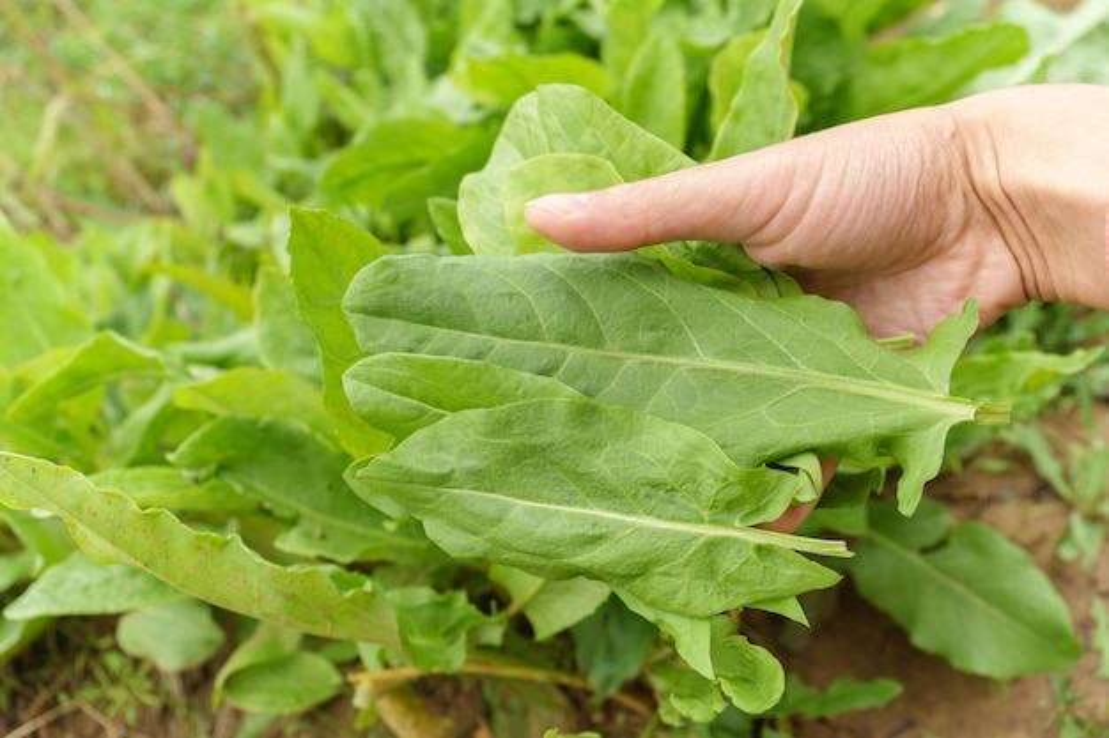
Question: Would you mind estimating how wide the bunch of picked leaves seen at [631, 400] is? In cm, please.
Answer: Approx. 10.5 cm.

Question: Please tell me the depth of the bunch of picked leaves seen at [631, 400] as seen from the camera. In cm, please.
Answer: Approx. 35.9 cm.

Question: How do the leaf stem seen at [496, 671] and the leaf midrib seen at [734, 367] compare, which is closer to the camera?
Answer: The leaf midrib.

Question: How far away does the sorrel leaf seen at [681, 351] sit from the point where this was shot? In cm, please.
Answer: Approx. 36.4 cm.

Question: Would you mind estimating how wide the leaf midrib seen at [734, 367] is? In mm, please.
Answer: Approx. 3 mm.

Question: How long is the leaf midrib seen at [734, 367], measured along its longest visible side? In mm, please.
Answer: Approx. 153 mm.

